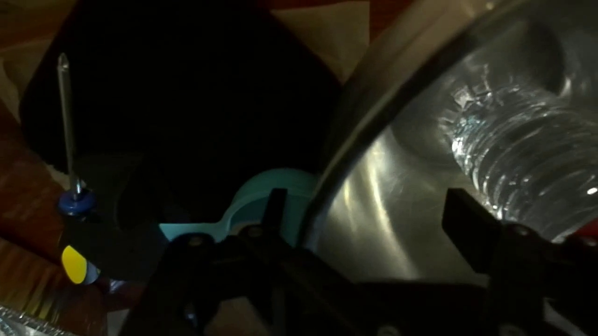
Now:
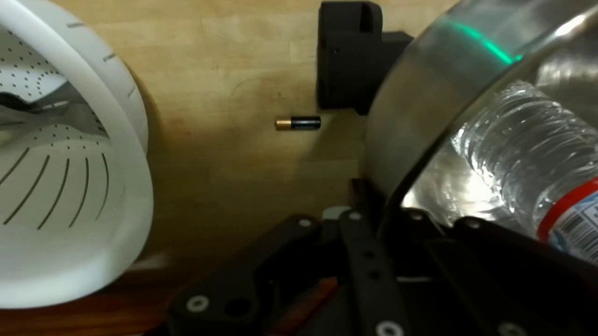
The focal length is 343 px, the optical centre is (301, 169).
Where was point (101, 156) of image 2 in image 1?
out of view
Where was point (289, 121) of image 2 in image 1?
out of view
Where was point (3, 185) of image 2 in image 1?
out of view
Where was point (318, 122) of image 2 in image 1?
out of view
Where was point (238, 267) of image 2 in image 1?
on the gripper
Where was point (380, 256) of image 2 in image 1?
on the gripper
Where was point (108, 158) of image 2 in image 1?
out of view
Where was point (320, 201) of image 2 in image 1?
out of view
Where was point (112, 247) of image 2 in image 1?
out of view
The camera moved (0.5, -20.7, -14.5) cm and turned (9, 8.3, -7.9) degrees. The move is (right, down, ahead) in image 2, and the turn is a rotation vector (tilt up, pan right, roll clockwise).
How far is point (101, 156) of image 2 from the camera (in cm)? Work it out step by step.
In image 1: out of view, so can't triangulate
Estimated depth ~ 37.1 cm
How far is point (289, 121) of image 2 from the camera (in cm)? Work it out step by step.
In image 1: out of view, so can't triangulate
Estimated depth ~ 38.1 cm
